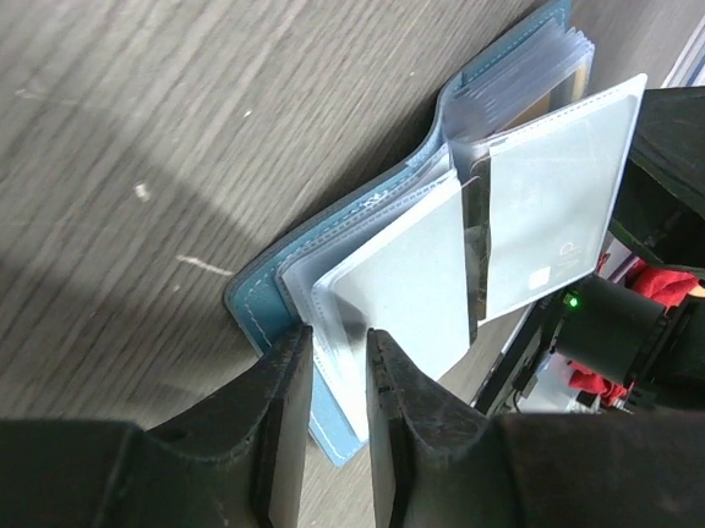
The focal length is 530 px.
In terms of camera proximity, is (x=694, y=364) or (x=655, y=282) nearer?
(x=694, y=364)

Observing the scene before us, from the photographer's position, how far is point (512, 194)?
0.168 meters

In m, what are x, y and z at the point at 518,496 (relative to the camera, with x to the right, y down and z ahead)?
(0.010, 0.014, 0.031)

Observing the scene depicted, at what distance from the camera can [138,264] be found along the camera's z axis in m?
0.100

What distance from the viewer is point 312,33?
110 mm

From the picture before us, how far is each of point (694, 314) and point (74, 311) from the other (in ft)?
1.159

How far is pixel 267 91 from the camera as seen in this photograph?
10.7 centimetres

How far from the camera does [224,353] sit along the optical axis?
130 mm

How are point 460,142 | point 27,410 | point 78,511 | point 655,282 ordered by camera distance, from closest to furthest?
point 78,511 → point 27,410 → point 460,142 → point 655,282

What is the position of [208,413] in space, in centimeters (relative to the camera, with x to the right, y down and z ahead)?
(-2.2, 2.3, 8.1)

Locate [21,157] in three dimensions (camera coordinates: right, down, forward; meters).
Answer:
(-0.049, -0.016, 0.077)

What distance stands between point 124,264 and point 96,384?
26 millimetres

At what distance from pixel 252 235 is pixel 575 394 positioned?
24.33 inches

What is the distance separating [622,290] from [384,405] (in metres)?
0.322

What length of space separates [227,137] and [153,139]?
0.64 inches

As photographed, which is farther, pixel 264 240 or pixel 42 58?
pixel 264 240

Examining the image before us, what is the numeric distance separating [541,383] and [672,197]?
281 mm

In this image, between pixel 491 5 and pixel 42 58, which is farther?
pixel 491 5

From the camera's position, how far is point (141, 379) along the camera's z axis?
0.113 m

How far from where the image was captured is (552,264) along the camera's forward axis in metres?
0.208

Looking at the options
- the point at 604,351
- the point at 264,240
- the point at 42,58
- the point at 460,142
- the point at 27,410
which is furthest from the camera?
the point at 604,351

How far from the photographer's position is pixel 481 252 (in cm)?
17.9

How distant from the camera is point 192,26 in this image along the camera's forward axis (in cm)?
8.9
